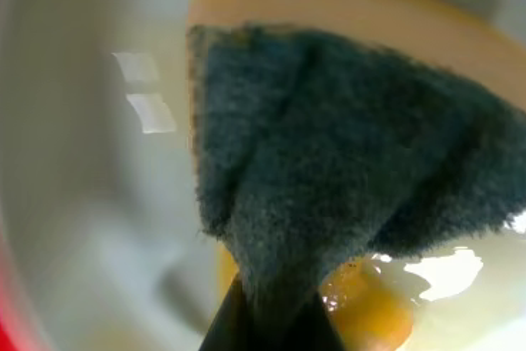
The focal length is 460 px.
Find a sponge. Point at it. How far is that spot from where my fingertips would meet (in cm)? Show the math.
Where the fingertips would meet: at (273, 296), depth ≈ 9.5 cm
Sponge: at (315, 32), depth ≈ 8.0 cm
Ahead = object depth − fingertip depth = 8.0 − 9.5 = -1.5 cm
Right of the fingertips ≈ 0.7 cm
Down from the fingertips ≈ -5.1 cm
Distance = √(ahead² + right² + down²) = √((-1.5)² + 0.7² + (-5.1)²) = 5.4 cm
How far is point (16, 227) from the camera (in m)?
0.10
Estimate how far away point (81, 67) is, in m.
0.09
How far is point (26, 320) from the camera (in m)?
0.10
